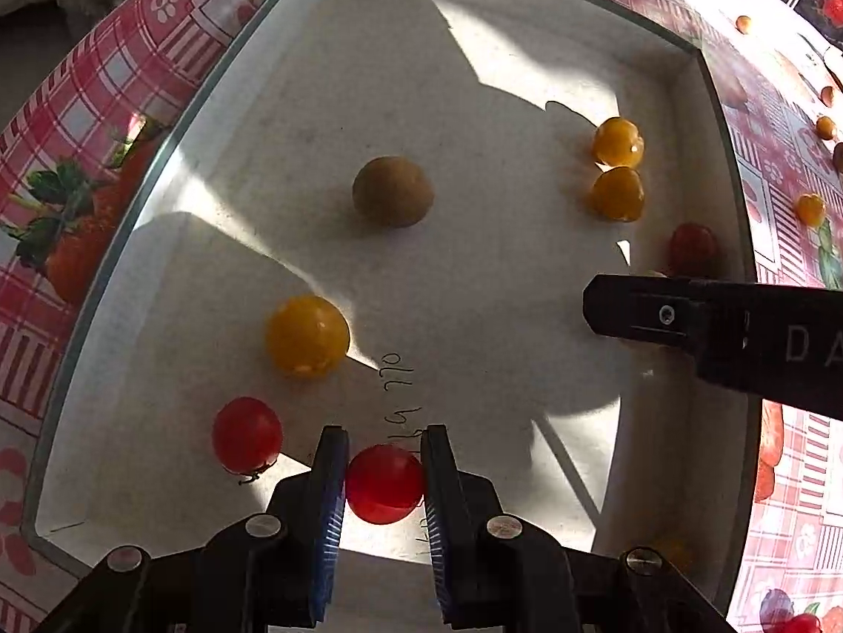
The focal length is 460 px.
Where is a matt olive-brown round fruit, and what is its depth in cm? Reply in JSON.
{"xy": [392, 191], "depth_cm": 13.5}
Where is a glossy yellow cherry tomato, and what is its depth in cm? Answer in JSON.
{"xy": [306, 336], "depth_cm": 12.0}
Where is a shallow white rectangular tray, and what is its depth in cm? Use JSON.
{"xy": [529, 37], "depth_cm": 19.9}
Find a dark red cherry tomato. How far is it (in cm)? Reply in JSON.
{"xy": [693, 250], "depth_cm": 15.3}
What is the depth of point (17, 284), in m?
0.119
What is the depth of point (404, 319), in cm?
14.5
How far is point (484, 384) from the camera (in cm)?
14.1
